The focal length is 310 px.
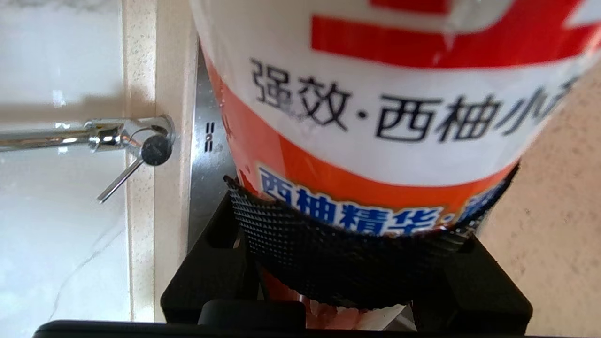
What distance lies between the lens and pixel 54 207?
46.5cm

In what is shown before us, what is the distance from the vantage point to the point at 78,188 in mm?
479

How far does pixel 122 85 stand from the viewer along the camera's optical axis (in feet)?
1.497

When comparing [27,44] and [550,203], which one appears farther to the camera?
[27,44]

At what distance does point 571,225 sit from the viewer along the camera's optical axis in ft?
0.628

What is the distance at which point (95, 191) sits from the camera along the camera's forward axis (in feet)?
1.642

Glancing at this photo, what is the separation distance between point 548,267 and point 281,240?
0.713 feet

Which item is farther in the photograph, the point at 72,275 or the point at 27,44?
the point at 72,275

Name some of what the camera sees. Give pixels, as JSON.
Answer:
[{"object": "dish-soap bottle", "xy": [384, 107]}]

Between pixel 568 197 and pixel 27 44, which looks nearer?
pixel 568 197

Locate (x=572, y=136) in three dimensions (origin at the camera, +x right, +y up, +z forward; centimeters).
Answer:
(16.5, 2.2, 18.6)

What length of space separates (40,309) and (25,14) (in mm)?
448

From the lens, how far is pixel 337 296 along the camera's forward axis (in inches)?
3.11

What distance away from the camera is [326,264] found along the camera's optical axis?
0.072 m

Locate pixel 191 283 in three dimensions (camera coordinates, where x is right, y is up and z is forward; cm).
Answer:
(-2.8, -2.9, 7.9)

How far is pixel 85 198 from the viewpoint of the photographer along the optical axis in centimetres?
49.4

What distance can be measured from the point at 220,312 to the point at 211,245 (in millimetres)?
27

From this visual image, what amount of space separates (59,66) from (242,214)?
0.463 meters
